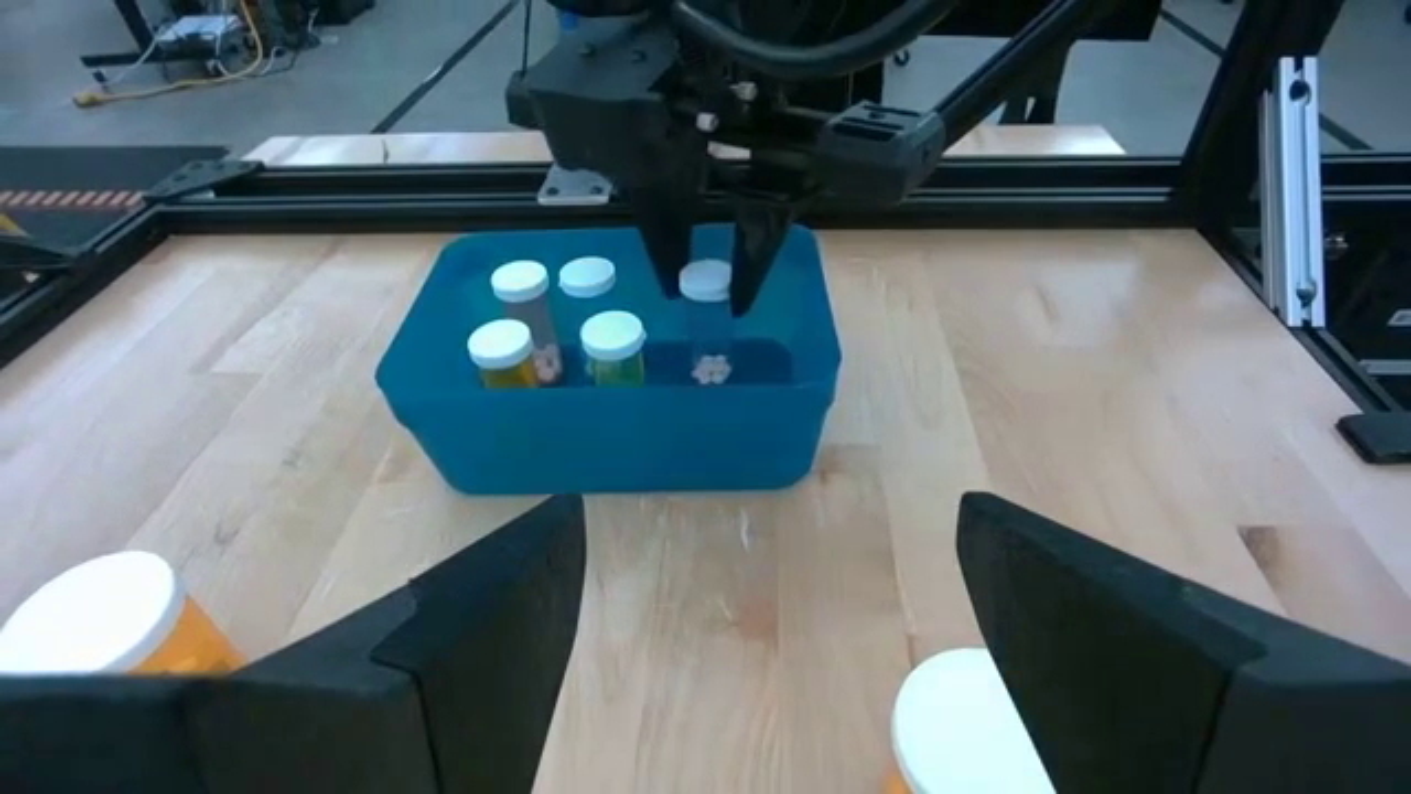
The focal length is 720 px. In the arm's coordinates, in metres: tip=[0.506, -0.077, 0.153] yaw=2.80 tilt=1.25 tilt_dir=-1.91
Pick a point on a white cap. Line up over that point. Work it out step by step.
White cap: at (614, 334)
Where the gripper would land: below the image
Offset right in the image ≈ -0.053 m
Offset up in the image ≈ 0.179 m
Image right, in the arm's axes = (cos(yaw), sin(yaw)) = (cos(2.80), sin(2.80)) = (-0.942, 0.335)
Image up, in the arm's axes = (-sin(yaw), cos(yaw)) = (-0.335, -0.942)
Move = offset right × image right + offset up × image up = -0.053 × (-0.942, 0.335) + 0.179 × (-0.335, -0.942) = (-0.010, -0.186) m
Target = tip + move = (0.506, -0.077) + (-0.010, -0.186) = (0.496, -0.263) m
Length of the move = √((-0.010)² + (-0.186)²) = 0.186 m
Lined up before moving (within 0.02 m)? 0.186 ≥ 0.02, so no
